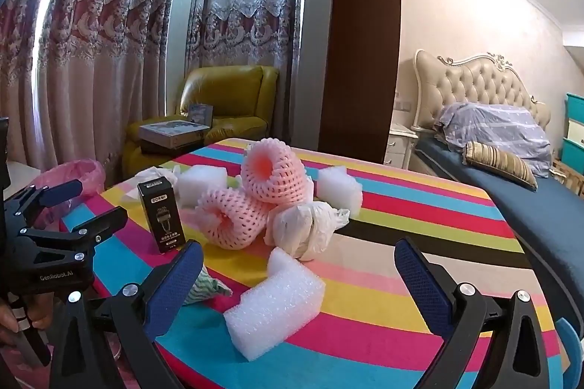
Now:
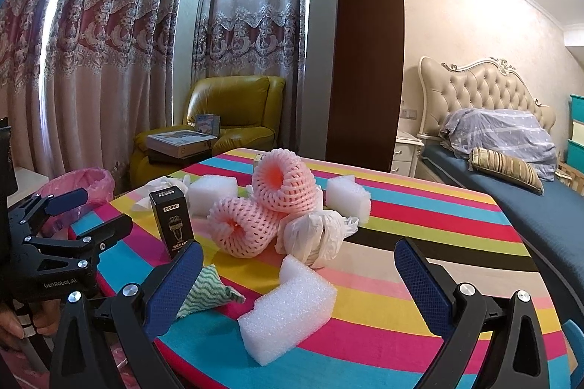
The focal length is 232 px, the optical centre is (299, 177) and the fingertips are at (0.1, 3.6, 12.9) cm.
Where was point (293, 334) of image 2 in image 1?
[280, 329]
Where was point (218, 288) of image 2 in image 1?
[205, 281]
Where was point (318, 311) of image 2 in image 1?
[305, 305]
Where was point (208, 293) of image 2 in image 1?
[196, 286]
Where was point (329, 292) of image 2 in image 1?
[317, 286]
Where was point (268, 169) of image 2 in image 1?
[257, 159]
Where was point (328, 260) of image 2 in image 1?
[317, 253]
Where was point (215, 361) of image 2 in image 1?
[203, 356]
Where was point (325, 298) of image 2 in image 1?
[313, 292]
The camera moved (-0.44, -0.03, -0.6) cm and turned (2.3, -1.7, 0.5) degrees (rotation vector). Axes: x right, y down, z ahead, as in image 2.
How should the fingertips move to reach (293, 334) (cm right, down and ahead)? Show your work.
Same point in image 1: (280, 329)
Lens distortion: too large to triangulate
Depth by eye: about 14.7 cm
Right of the camera: about -0.5 cm
Down from the camera: about 12.0 cm
Offset = (right, down, depth) - fingertips = (-0.5, 12.0, 14.7) - (0.1, 3.6, 12.9) = (-0.6, 8.4, 1.8) cm
Would the fingertips close on that exact spot? no
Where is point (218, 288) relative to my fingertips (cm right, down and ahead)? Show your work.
Same point in image 1: (205, 281)
Lens distortion: too large to triangulate
Depth by eye: about 18.5 cm
Right of the camera: about -7.4 cm
Down from the camera: about 10.1 cm
Offset = (right, down, depth) - fingertips = (-7.4, 10.1, 18.5) - (0.1, 3.6, 12.9) = (-7.5, 6.5, 5.6) cm
Would the fingertips close on that exact spot? no
